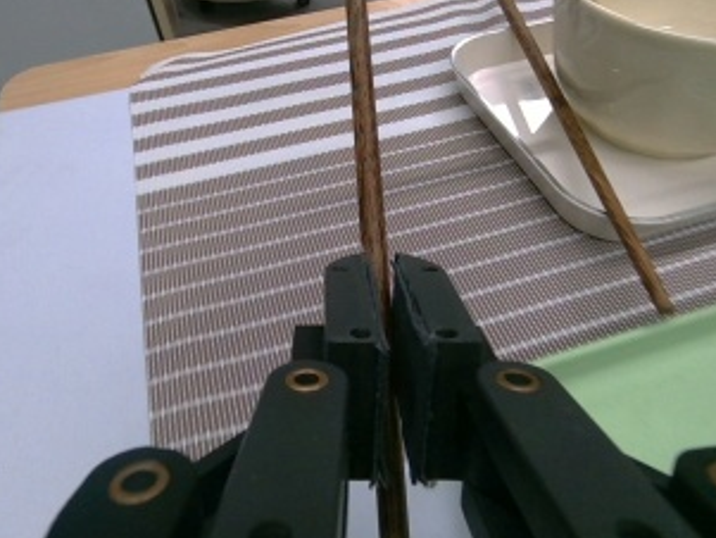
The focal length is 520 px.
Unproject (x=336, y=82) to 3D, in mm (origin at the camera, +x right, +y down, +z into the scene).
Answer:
(-13, -106, 292)

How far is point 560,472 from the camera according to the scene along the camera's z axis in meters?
0.054

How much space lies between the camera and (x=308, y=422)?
0.060 metres

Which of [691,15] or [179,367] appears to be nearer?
[179,367]

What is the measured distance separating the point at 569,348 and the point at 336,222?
0.336 feet

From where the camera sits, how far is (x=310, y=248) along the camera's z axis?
212 millimetres

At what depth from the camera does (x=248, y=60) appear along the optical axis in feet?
1.023

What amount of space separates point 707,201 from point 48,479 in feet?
0.870

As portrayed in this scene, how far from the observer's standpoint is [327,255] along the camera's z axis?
210 mm

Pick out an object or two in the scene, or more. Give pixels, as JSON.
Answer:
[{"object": "brown chopstick", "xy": [369, 163]}]

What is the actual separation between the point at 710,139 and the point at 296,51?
222 millimetres

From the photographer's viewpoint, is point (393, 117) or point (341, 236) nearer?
point (341, 236)

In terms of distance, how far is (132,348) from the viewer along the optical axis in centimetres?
18.3

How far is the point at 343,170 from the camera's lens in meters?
0.243

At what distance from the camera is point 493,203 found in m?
0.226

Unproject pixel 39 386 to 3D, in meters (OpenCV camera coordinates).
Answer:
(-0.113, 0.042, 0.175)

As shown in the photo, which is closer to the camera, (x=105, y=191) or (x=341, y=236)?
(x=341, y=236)

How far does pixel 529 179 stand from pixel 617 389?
10.3 centimetres
